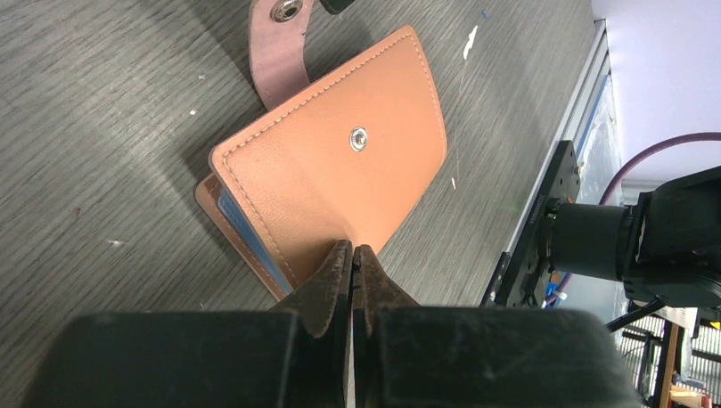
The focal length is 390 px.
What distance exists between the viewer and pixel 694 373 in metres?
2.44

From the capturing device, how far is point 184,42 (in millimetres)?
116

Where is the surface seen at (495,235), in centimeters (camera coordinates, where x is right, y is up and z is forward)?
(10.3, -2.4, 29.5)

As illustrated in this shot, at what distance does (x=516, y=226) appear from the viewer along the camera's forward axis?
324 millimetres

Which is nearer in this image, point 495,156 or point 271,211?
point 271,211

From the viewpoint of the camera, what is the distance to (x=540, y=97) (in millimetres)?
344

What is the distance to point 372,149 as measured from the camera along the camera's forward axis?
0.15 metres

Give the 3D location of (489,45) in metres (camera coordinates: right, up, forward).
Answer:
(0.089, 0.109, 0.264)

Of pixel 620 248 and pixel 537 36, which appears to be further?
pixel 537 36

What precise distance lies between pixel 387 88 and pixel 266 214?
0.07 metres

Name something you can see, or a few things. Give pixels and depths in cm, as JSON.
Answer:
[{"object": "card holder", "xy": [335, 174], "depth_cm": 13.9}, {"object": "pale blue card", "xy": [247, 225], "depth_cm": 12.5}]

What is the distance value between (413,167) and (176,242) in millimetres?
101

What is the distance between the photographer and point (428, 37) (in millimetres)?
210

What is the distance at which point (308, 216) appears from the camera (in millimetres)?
132

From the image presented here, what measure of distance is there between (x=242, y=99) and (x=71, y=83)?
49 millimetres

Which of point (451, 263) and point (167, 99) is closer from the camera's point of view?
point (167, 99)

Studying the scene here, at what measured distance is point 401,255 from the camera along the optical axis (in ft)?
0.68

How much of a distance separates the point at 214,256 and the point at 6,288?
0.05 m
